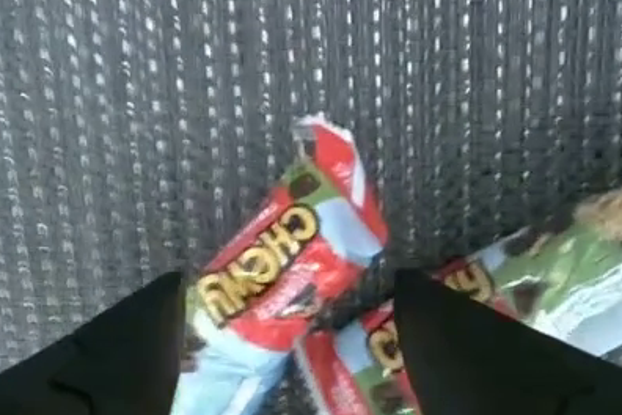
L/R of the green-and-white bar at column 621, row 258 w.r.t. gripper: Right
